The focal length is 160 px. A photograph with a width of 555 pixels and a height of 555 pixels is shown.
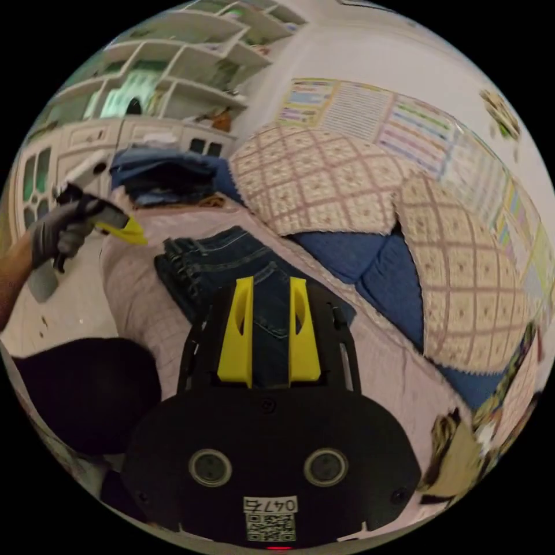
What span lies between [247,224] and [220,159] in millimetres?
872

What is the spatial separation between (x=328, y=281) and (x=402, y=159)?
2.816 ft

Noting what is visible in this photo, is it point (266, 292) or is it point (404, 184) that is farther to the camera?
point (404, 184)

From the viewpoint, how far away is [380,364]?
0.46 metres

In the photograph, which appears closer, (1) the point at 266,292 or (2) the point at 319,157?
(1) the point at 266,292

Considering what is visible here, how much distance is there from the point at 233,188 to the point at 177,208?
1.439 feet

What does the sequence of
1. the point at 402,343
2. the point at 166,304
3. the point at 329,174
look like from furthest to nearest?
the point at 329,174, the point at 402,343, the point at 166,304

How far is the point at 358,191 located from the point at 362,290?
1.686ft

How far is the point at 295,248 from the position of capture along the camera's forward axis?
86.0cm

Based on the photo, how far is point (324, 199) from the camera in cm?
75.2

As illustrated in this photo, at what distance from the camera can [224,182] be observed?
3.414ft

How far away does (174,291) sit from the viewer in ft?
1.14

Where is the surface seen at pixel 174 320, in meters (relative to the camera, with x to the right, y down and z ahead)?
(-0.236, 0.088, 0.314)

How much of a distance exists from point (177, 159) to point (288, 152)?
0.67 m

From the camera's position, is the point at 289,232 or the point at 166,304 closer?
the point at 166,304

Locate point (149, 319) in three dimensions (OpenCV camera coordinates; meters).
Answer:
(-0.296, 0.086, 0.291)

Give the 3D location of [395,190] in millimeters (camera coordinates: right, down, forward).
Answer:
(599, -469, 636)

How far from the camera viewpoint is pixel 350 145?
0.69 meters

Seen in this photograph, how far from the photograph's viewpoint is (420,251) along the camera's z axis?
0.58 m

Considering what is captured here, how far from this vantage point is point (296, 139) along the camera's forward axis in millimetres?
832

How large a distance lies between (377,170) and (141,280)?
3.639 ft

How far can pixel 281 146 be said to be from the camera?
0.88 meters

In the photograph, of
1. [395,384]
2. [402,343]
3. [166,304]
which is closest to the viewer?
[166,304]
